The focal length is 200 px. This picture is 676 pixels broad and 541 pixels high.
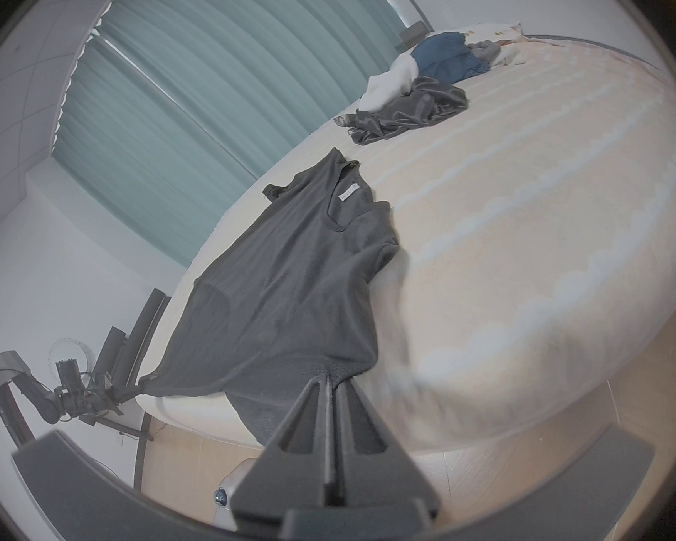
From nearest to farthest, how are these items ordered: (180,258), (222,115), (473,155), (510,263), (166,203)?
(510,263)
(473,155)
(222,115)
(166,203)
(180,258)

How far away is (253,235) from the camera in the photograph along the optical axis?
16.74 inches

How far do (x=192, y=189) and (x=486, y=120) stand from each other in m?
2.211

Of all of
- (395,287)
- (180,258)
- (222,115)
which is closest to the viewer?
(395,287)

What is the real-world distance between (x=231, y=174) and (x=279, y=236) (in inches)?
66.88

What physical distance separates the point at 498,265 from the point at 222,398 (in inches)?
11.37

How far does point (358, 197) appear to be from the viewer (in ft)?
0.784

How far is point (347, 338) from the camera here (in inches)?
5.17

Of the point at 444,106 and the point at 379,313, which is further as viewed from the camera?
the point at 444,106

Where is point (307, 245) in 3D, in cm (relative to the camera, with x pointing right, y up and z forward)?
(-3.8, 3.2, 24.8)

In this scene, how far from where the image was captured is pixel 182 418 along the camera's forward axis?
24.1 centimetres

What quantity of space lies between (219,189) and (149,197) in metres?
0.870

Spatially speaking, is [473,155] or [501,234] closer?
[501,234]

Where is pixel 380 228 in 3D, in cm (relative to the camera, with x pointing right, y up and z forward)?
(3.8, 3.7, 17.4)

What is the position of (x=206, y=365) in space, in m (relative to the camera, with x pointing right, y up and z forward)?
(-0.188, -0.137, 0.236)

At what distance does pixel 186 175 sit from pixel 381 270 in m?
2.157

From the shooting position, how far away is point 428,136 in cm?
24.4

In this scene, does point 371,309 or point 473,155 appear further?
point 473,155

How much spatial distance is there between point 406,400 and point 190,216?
243.4 centimetres

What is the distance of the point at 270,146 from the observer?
4.678 feet

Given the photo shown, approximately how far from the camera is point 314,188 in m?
0.353

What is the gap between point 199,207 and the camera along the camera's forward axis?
68.02 inches

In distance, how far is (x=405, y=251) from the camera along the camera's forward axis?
0.157 metres
